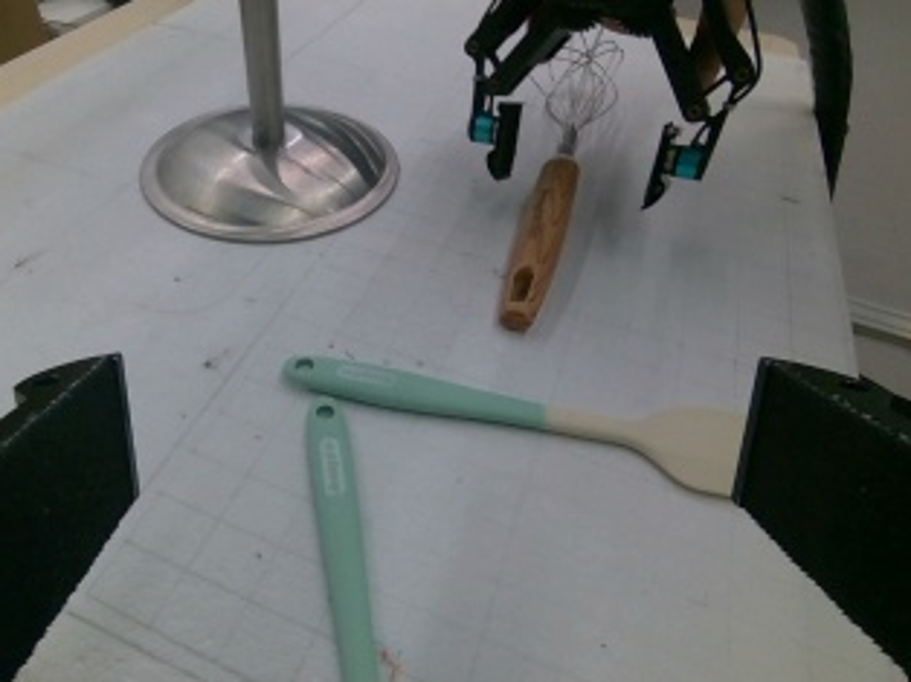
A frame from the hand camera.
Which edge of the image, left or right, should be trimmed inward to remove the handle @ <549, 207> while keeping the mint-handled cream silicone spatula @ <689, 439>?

left

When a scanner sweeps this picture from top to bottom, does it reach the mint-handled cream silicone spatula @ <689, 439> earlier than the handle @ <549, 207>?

no

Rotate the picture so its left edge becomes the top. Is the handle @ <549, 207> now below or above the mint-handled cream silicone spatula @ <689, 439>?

above

